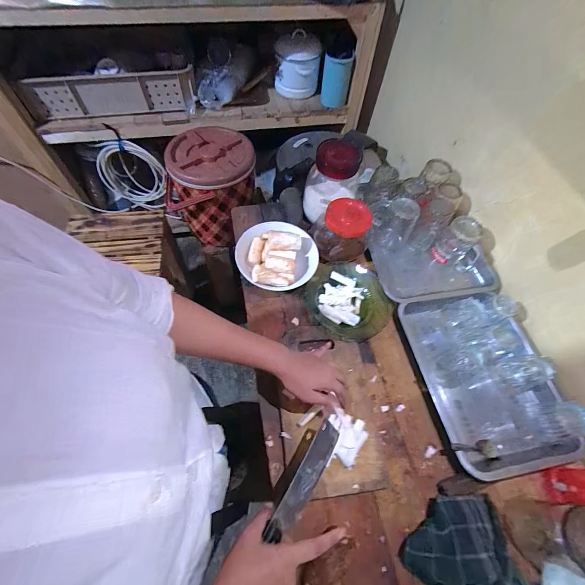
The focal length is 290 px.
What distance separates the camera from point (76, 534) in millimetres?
156

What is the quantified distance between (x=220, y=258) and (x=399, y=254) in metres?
0.67

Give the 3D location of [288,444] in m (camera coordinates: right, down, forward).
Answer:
(-0.007, 0.272, 0.537)

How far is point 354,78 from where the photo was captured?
1.04 meters

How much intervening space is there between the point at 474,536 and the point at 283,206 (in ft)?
2.47

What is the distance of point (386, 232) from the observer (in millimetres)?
787

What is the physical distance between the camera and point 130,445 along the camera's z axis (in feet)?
0.65

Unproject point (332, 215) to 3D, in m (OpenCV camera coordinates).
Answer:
(0.088, -0.175, 0.648)

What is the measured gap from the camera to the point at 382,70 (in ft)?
3.51

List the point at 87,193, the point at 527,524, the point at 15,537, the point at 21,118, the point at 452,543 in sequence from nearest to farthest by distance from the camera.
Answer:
1. the point at 15,537
2. the point at 452,543
3. the point at 527,524
4. the point at 21,118
5. the point at 87,193

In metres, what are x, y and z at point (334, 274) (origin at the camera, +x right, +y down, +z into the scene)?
(0.101, -0.047, 0.712)

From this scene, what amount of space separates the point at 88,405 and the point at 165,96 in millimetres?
1247

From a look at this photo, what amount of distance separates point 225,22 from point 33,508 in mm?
1243

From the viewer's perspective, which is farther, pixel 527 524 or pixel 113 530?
pixel 527 524

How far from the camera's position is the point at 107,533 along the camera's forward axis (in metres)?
0.17

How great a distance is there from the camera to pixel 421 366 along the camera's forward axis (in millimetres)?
669

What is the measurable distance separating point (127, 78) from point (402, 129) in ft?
3.40

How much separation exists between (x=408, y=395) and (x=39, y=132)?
1.50 meters

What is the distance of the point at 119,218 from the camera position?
96.7cm

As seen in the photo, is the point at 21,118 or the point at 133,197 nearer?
the point at 21,118

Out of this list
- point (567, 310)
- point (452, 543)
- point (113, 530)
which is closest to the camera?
point (113, 530)

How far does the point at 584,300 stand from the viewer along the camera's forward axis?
0.56 meters

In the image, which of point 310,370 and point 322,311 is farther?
point 322,311
